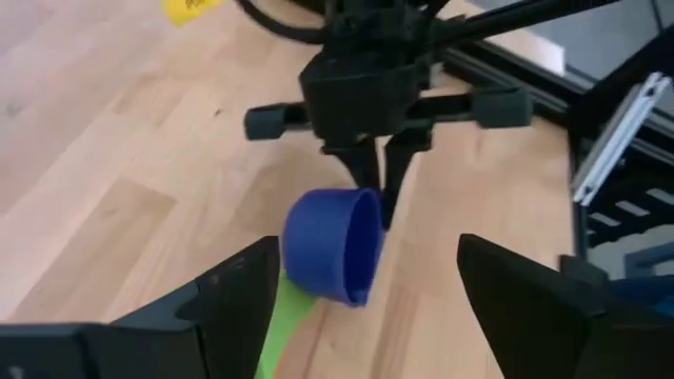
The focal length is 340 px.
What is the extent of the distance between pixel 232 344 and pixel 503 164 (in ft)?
1.248

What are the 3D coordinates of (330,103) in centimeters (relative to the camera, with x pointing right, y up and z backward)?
(-0.5, 4.4, -16.7)

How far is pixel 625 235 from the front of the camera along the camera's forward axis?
54.7 centimetres

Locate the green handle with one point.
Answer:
(276, 320)

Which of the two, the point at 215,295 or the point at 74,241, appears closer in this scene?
the point at 215,295

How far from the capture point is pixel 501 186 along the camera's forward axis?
36.7cm

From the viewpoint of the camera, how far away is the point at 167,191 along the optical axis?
27.1cm

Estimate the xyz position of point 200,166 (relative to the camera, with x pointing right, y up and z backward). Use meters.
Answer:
(-0.118, 0.022, -0.288)

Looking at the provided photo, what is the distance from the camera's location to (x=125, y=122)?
0.287 metres

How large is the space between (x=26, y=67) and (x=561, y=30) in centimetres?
290.3

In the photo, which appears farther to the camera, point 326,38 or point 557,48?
point 557,48

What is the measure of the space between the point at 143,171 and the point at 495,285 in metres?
0.275

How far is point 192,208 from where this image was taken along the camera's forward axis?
0.270 m

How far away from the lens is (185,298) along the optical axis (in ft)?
0.212

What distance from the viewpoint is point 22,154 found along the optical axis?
0.254 m

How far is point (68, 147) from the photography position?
0.266 metres

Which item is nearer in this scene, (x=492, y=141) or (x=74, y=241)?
(x=74, y=241)

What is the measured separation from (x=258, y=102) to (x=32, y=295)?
22.6 centimetres
